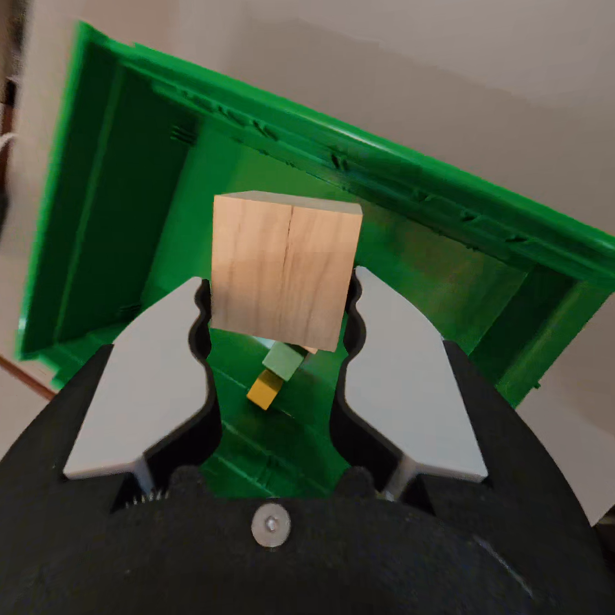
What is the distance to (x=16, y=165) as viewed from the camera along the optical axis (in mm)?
300

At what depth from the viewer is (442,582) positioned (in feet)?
0.153

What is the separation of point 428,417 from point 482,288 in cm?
18.7

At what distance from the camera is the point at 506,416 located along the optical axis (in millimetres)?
75

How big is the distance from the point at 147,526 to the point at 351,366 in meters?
0.053

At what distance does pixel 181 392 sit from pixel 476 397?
0.067 meters

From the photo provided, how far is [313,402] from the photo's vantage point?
27.8cm

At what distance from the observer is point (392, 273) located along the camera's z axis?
243 mm

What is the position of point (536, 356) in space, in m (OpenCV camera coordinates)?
(0.122, 0.026, 0.190)

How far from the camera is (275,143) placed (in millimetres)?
195

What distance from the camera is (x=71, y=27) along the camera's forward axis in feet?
0.847

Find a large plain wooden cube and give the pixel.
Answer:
[284, 270]

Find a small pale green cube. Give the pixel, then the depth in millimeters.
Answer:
(282, 361), 247 millimeters

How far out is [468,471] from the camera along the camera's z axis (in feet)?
0.210

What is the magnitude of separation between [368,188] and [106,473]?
19.1 cm

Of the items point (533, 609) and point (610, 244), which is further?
point (610, 244)

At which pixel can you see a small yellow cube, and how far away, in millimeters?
[263,392], 262 millimeters

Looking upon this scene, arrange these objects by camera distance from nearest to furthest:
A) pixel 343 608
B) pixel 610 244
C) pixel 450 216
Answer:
1. pixel 343 608
2. pixel 610 244
3. pixel 450 216

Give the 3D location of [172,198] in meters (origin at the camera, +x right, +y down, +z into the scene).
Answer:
(-0.116, -0.094, 0.268)

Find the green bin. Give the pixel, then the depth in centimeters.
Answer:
(89,232), 21.0 centimeters
